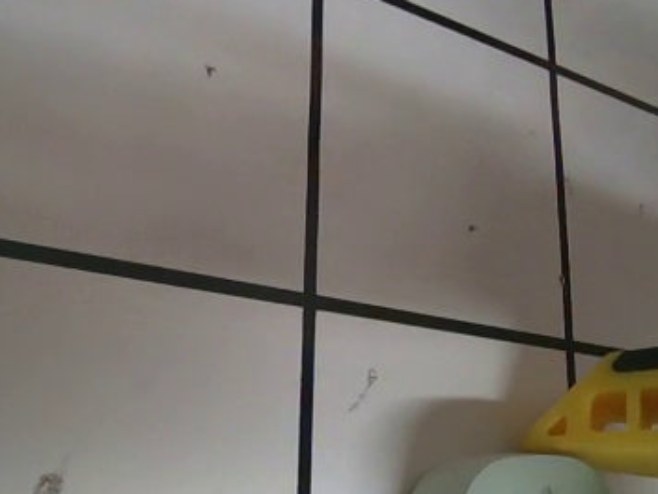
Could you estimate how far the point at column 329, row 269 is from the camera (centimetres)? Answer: 19.8cm
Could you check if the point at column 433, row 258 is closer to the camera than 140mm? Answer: Nope
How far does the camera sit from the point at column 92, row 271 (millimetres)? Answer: 160mm
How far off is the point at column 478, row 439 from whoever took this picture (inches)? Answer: 8.4in
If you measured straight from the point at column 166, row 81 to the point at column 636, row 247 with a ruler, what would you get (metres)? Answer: 0.183m
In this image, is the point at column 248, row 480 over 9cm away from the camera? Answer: Yep
